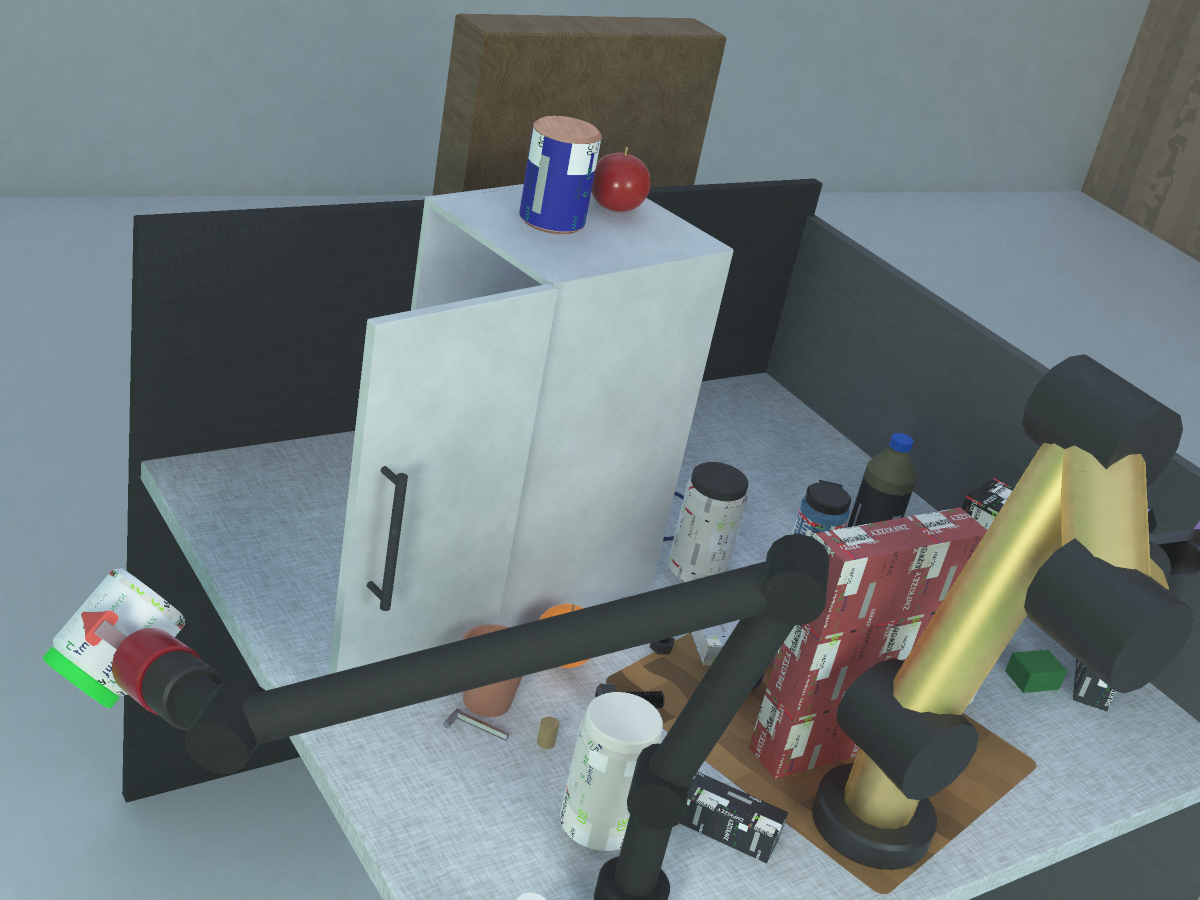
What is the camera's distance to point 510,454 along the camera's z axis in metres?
1.565

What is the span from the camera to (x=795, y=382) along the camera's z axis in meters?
2.420

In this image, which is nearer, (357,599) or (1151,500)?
(357,599)

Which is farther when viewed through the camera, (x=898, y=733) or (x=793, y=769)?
(x=793, y=769)

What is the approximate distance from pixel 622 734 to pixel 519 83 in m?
1.403

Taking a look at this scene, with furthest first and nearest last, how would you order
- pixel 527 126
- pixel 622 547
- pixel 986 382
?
1. pixel 527 126
2. pixel 986 382
3. pixel 622 547

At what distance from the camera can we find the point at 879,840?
4.978ft

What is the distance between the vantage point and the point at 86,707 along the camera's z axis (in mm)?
2386

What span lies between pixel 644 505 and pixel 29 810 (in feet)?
3.559

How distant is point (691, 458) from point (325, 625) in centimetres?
68.8

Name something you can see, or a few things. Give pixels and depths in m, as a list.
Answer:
- nut (663, 646): 1.767 m

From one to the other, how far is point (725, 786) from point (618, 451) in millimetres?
401

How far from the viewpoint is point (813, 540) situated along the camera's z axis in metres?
1.226

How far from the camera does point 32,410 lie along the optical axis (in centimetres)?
309.9

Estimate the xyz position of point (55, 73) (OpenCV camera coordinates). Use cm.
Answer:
(-141.9, -98.1, 384.5)

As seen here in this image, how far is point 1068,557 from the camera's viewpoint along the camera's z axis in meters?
1.320

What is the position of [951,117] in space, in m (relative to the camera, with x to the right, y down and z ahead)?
(1.249, -1.182, 5.244)

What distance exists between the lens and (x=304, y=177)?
4301mm
